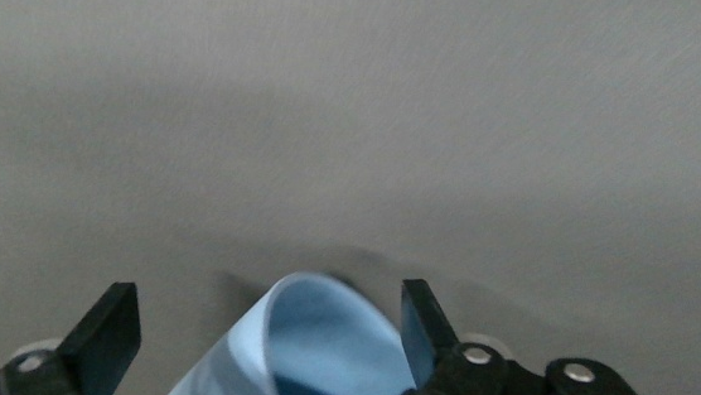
What left/right and up/down correction puts the light-blue cup dead ahead of the jaws? Reply in plain English. Answer: Depth aside, aligning with the light-blue cup needs a move of 15 mm to the right and 24 mm down.
Determine the axial distance between the fingertips and the light-blue cup. Reply in plain English. Answer: The gripper's remaining advance to be level with the light-blue cup is 16 mm.
